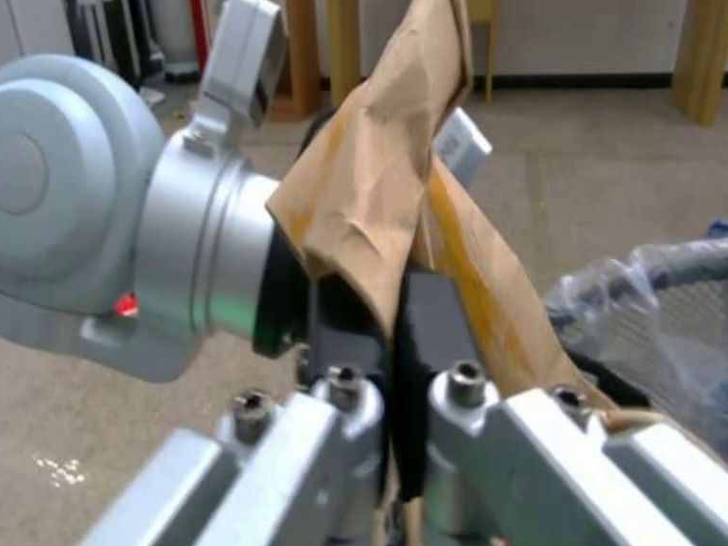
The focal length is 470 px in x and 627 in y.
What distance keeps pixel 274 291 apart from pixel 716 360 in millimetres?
190

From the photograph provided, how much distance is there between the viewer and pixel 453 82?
0.14 meters

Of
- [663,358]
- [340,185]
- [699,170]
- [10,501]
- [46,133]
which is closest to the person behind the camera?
[340,185]

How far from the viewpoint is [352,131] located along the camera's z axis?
0.399 feet

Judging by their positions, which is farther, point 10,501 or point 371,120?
point 10,501

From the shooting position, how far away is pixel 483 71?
7.296 ft

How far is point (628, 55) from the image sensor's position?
82.07 inches

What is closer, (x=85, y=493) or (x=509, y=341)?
(x=509, y=341)

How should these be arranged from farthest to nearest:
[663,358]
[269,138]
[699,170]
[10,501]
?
[269,138] → [699,170] → [10,501] → [663,358]

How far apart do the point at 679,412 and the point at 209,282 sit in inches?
8.33

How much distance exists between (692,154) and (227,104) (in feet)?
5.56

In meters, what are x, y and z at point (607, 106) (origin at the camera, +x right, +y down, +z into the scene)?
(0.973, -0.502, 1.929)

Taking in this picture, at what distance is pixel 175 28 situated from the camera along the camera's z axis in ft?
8.91

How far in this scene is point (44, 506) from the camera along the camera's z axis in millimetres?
637

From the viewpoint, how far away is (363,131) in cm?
12.1

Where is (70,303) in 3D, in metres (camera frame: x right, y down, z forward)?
(-0.131, 0.010, 0.199)

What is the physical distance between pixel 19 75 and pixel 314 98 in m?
2.06

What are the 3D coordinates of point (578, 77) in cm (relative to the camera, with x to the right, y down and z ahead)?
(95.8, -66.0, 215.5)

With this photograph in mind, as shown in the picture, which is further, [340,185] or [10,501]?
[10,501]

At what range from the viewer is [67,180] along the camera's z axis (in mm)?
181

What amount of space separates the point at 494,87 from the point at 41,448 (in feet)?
6.84

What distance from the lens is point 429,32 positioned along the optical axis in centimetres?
12.8

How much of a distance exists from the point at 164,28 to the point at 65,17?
65.4 centimetres
